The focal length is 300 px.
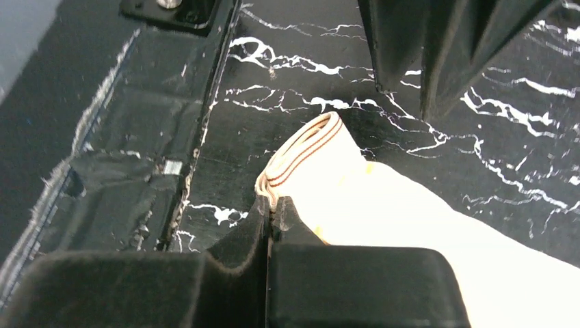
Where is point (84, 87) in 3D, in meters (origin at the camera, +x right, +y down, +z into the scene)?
(-0.138, -0.053, 0.196)

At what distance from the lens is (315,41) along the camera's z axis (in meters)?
0.249

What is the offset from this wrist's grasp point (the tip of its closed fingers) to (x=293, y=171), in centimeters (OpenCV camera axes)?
(0.9, -1.5, 0.4)

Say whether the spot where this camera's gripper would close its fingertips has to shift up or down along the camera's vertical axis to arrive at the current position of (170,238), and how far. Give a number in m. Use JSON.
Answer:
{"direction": "down", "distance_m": 0.022}

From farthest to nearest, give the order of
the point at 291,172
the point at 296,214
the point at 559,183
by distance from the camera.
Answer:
the point at 559,183 > the point at 291,172 > the point at 296,214

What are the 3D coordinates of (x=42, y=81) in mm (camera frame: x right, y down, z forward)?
(-164, -56, 194)

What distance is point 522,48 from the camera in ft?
0.953

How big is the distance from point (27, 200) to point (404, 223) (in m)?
0.209

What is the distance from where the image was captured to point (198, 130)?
19.8 cm

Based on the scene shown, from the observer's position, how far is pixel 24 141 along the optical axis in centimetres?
17.5

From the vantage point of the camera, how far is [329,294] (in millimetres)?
31

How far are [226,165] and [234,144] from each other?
0.016 meters

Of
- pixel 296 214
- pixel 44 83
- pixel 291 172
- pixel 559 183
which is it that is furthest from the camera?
pixel 559 183

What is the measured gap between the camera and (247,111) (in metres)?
0.209

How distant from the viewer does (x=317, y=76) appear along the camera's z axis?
0.765ft

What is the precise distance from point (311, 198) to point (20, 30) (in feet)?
0.782

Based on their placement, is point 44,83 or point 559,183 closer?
point 44,83

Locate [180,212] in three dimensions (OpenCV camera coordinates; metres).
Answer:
(-0.064, 0.027, 0.173)

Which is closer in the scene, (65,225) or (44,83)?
(65,225)

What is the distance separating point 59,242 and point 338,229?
0.149 metres

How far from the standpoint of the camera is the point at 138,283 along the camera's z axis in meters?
0.031

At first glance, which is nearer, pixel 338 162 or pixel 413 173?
pixel 338 162

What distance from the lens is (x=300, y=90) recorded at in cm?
22.5

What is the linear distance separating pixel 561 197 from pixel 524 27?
0.501ft

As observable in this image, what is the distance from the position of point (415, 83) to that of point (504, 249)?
0.141m

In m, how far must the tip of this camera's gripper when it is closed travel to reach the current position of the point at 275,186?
0.008

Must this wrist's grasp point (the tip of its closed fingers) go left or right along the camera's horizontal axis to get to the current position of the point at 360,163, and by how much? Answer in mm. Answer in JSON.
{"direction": "right", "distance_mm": 47}
